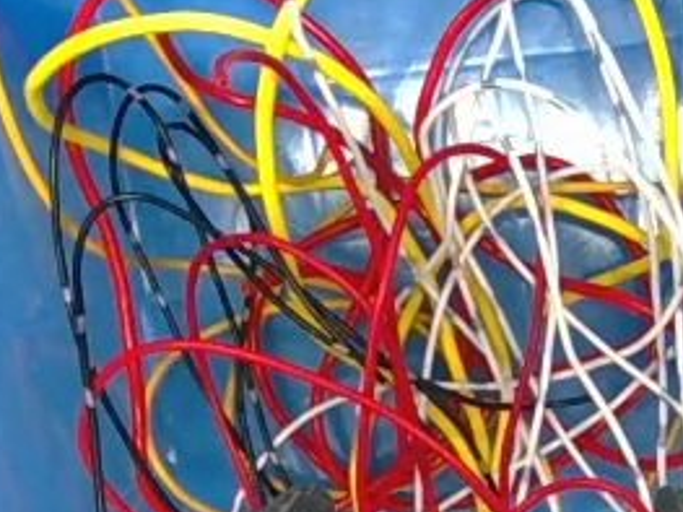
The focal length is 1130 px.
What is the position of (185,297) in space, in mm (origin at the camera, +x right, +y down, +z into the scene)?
(-31, 9, 241)

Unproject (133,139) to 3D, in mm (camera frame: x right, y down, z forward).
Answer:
(-40, -23, 240)

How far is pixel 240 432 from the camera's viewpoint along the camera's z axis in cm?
24.1

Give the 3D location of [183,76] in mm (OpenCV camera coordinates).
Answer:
(-31, -36, 245)

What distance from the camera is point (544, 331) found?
0.715 feet

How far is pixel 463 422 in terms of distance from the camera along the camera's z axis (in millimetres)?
236

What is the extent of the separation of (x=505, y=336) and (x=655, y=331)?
0.04m

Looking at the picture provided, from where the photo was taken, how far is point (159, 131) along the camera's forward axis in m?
0.22

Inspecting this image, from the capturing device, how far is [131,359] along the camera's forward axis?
0.22 meters

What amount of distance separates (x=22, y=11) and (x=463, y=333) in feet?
0.33

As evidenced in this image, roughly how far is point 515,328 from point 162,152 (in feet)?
0.25

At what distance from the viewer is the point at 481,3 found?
0.735ft

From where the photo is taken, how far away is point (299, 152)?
24.8cm

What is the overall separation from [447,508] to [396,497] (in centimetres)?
1.2

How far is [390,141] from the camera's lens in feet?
0.74

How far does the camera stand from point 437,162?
210 mm
